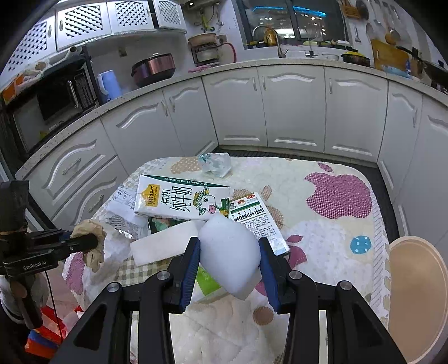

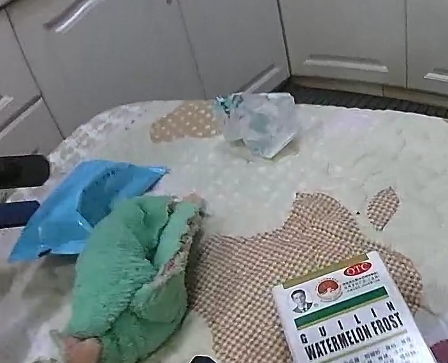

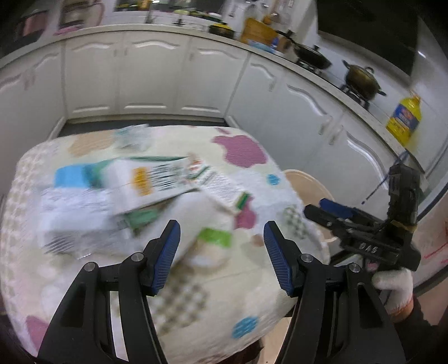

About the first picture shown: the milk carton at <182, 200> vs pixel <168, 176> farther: pixel <168, 176>
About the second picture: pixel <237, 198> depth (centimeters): 27
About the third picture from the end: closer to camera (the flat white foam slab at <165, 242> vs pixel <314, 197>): flat white foam slab at <165, 242>
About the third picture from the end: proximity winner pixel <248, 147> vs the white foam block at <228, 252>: white foam block at <228, 252>
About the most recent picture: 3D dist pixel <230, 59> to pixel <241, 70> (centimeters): 14
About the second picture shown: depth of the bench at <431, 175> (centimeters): 23
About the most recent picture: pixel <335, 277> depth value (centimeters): 6
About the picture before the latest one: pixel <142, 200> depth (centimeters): 25
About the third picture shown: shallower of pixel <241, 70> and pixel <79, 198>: pixel <79, 198>
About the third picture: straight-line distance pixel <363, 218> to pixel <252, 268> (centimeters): 18
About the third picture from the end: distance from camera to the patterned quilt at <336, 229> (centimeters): 20
